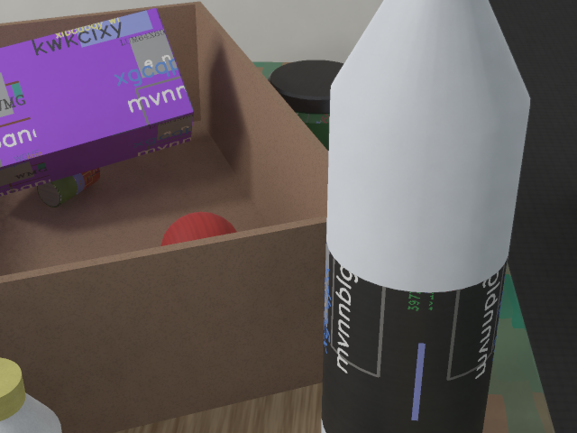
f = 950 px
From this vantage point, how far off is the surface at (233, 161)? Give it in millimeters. 837mm.
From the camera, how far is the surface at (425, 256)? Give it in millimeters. 416mm.
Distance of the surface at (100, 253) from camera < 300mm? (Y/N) N.
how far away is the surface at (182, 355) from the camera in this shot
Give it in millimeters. 556mm.
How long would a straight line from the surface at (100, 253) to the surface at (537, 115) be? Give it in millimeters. 2382mm.
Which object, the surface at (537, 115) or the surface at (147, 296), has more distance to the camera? The surface at (537, 115).
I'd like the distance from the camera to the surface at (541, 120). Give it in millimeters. 2872mm.
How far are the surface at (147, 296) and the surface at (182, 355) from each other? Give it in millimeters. 50mm.
